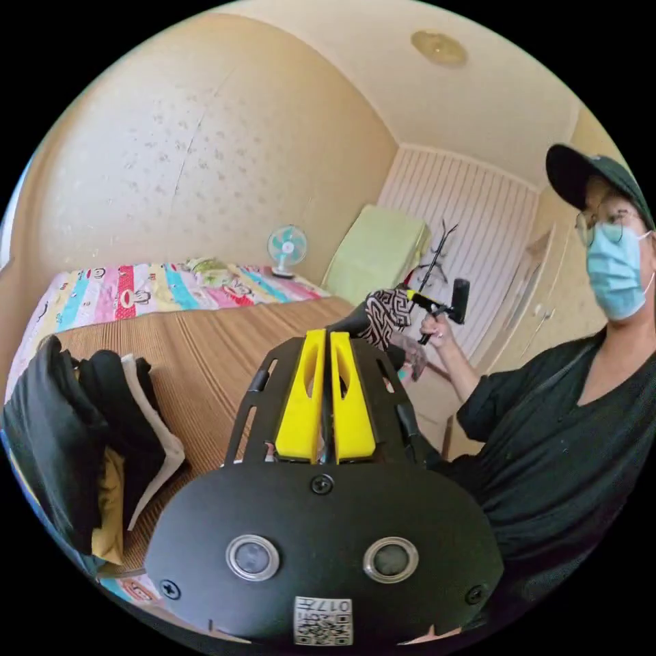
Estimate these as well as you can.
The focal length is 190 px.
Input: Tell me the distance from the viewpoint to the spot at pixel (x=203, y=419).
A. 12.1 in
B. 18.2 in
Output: B.
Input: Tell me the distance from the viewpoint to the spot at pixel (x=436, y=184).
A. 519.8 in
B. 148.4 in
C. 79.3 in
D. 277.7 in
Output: C.
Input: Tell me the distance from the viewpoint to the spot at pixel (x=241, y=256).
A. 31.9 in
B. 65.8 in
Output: B.
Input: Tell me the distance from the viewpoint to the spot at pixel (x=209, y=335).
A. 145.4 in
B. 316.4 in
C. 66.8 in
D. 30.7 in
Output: D.
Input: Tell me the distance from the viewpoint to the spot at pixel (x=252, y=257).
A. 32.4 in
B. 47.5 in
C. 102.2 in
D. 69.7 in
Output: D.
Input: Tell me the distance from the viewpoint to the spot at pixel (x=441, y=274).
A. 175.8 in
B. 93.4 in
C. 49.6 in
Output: B.
